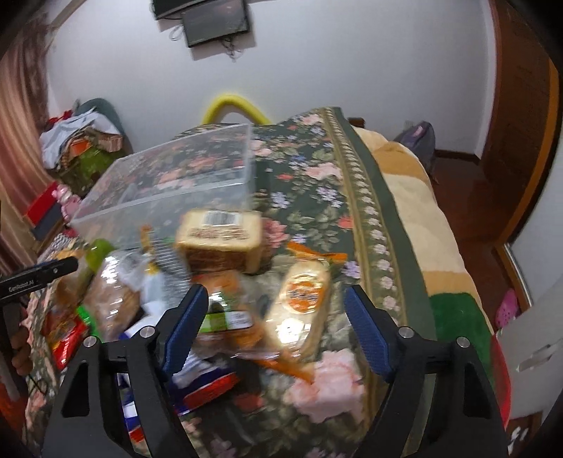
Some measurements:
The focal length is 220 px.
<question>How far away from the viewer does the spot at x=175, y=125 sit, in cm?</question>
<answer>The spot at x=175, y=125 sits about 132.3 cm away.</answer>
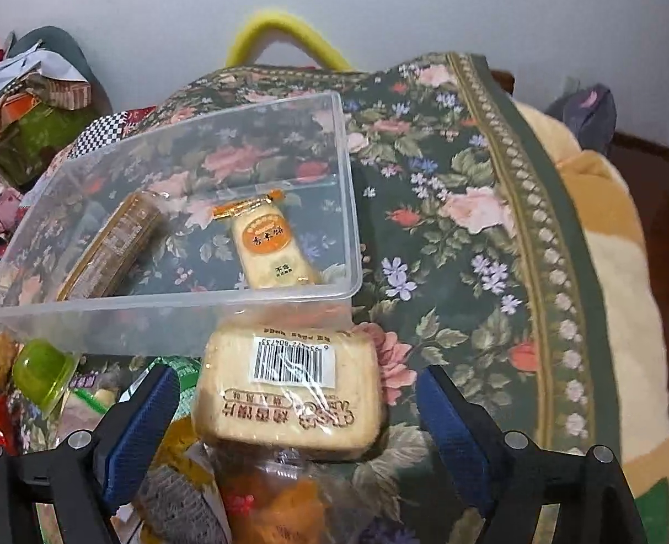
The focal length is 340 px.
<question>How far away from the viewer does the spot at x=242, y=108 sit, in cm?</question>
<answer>The spot at x=242, y=108 sits about 21.3 cm away.</answer>
